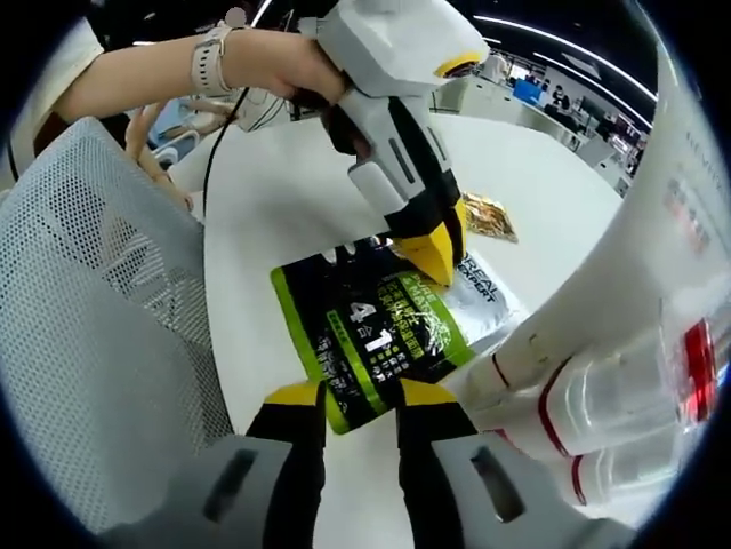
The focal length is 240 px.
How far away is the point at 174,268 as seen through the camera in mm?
154

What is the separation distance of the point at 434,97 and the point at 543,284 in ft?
11.71

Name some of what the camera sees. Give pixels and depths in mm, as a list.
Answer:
- silver sachet (486, 292): 166 mm
- green sachet (366, 332): 142 mm

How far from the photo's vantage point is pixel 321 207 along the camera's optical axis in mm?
212

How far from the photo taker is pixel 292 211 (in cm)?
20.8

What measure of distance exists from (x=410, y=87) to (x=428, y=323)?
0.14 m

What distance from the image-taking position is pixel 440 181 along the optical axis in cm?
15.0

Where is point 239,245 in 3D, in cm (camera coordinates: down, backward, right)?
(-2.4, -18.1, -10.1)

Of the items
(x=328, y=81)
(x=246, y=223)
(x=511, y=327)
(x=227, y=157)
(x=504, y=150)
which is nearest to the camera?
(x=328, y=81)

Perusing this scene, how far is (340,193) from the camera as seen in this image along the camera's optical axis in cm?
22.6

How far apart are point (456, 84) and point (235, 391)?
12.254 ft

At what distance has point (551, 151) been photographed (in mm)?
482

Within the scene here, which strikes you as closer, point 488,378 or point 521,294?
point 488,378

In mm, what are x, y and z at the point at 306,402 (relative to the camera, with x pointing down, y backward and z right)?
(52, -88, -23)

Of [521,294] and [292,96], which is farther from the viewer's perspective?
[521,294]

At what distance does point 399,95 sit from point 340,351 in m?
0.15

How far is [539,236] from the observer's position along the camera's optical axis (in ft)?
0.72

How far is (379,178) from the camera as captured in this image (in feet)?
0.38
